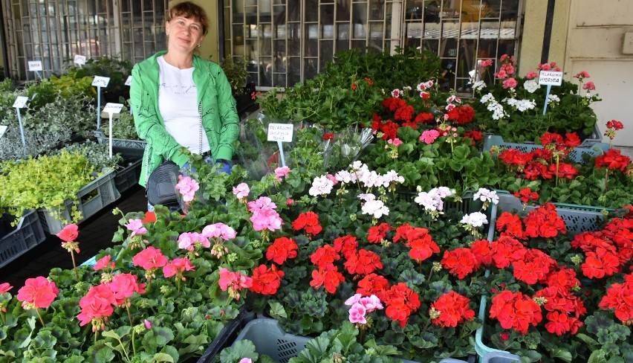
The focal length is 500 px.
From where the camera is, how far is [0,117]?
12.9ft

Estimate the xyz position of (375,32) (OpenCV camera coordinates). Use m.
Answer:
(0.66, -1.66, 5.62)

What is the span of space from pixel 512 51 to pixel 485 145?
2.38m

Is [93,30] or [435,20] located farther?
[93,30]

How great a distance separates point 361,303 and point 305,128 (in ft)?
4.59

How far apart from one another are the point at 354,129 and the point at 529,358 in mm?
1800

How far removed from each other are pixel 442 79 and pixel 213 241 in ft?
14.6

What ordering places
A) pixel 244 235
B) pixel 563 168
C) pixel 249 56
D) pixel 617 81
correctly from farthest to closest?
1. pixel 249 56
2. pixel 617 81
3. pixel 563 168
4. pixel 244 235

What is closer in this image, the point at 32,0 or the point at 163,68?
the point at 163,68

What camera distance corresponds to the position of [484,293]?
1.64 m

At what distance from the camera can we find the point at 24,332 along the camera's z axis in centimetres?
138

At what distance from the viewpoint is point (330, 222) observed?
2088 millimetres

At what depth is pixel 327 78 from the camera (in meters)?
3.45

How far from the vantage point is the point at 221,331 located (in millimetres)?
1416

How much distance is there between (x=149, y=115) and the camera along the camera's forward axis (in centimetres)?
259

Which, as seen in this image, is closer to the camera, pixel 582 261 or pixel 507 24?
pixel 582 261

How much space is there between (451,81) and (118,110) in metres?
3.69

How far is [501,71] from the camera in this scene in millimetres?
3977

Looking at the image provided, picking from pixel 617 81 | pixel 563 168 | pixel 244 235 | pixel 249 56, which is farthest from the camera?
pixel 249 56

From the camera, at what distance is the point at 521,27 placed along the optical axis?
5.20 m

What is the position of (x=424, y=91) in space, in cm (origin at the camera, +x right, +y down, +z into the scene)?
(79, -65, 367)

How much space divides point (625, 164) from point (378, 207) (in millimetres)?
1409

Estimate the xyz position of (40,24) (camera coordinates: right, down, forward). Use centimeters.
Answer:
(-394, -224, 721)
